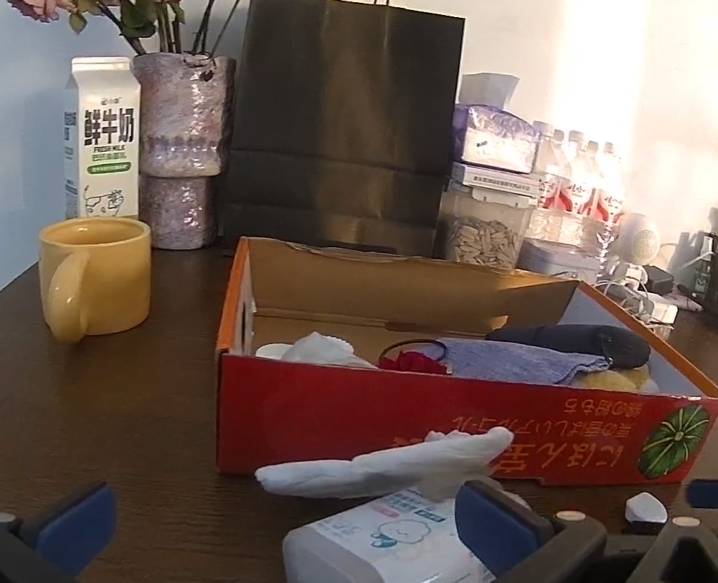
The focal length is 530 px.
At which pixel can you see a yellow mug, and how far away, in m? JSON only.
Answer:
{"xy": [95, 279], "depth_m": 0.367}

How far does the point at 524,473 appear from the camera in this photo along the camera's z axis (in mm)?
286

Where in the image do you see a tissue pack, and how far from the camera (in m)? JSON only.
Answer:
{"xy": [383, 556], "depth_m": 0.163}

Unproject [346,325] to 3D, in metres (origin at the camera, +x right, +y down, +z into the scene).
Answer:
(-0.011, 0.030, 0.477)

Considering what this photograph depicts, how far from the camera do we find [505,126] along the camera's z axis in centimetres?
60.1

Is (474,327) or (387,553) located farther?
(474,327)

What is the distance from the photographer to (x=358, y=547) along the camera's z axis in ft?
0.563

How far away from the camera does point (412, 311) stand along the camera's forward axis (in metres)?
0.488

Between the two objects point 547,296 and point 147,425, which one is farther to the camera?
point 547,296

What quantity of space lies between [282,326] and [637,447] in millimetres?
298

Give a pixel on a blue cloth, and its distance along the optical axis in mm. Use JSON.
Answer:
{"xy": [519, 358], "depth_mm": 349}

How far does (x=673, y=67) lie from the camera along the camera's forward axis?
72.9cm

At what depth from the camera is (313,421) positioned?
0.824 feet

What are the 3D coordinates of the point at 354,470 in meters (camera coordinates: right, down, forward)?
(-0.001, 0.073, 0.210)

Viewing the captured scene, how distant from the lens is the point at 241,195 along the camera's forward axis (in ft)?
2.027

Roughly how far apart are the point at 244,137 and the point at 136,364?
13.20 inches

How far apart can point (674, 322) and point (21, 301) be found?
0.836m

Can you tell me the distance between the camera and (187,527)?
0.738ft

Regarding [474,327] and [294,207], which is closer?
[474,327]

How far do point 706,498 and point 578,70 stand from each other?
25.44 inches

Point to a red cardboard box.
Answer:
[469, 428]
